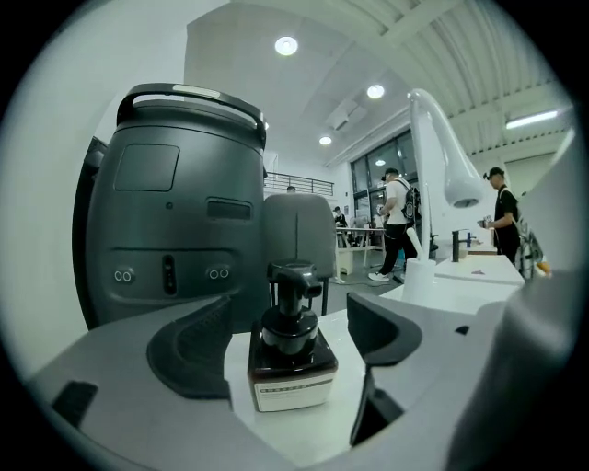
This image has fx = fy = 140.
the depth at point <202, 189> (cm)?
29.4 cm

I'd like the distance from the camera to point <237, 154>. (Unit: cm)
35.6 cm

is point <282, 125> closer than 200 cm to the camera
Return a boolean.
False

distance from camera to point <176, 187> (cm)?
25.6 cm

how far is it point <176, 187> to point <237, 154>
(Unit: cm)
19.1 cm

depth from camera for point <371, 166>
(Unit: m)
4.768 m

